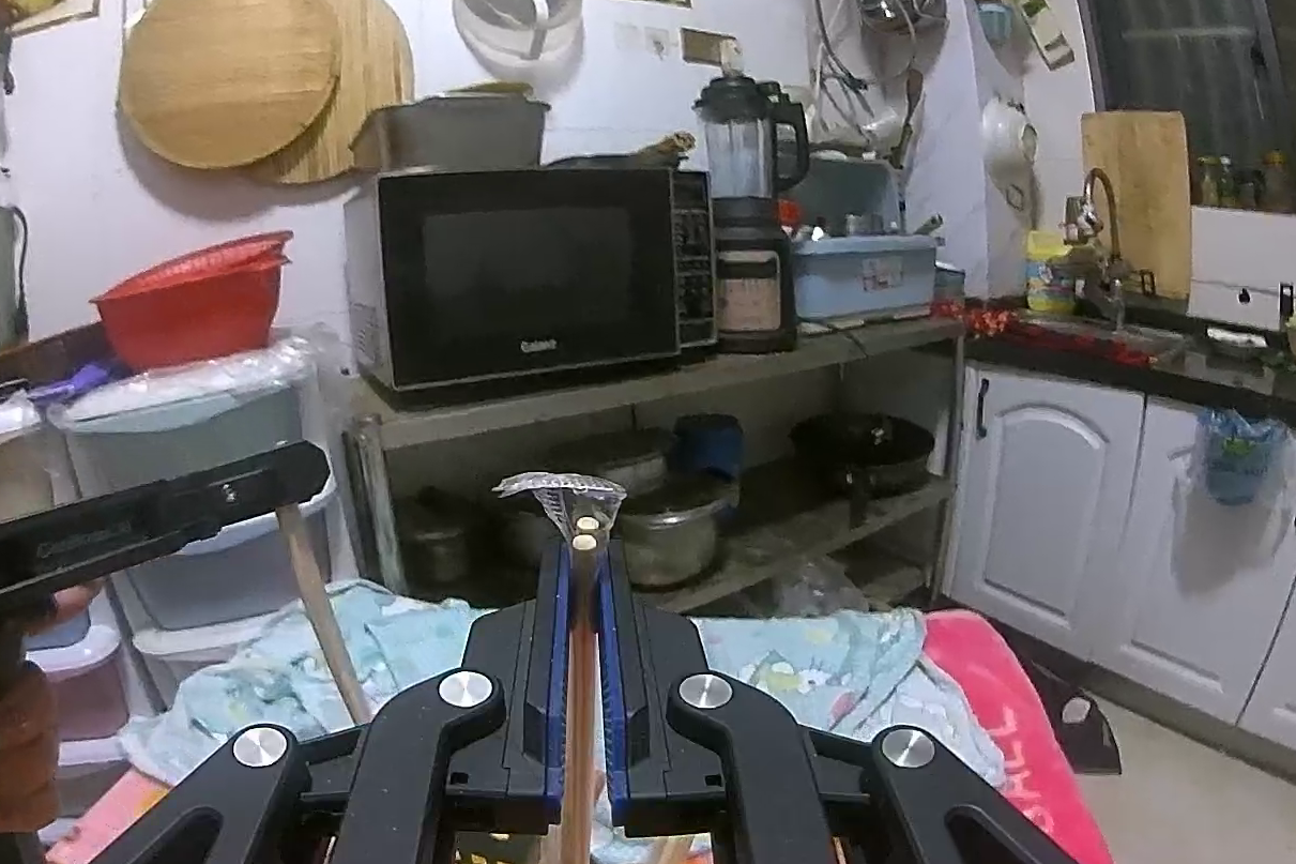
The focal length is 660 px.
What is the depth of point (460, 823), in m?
0.067
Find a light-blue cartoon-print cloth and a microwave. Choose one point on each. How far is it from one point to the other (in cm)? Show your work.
Light-blue cartoon-print cloth: pixel (852, 673), depth ≈ 52.0 cm
Microwave: pixel (519, 272), depth ≈ 78.9 cm
Gap in the image plane ≈ 51.2 cm
Depth gap = 78.9 - 52.0 = 26.9 cm
Distance = √(gap in the image plane² + depth gap²) = √(51.2² + 26.9²) = 57.8 cm
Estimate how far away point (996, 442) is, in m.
1.185
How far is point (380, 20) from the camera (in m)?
0.953
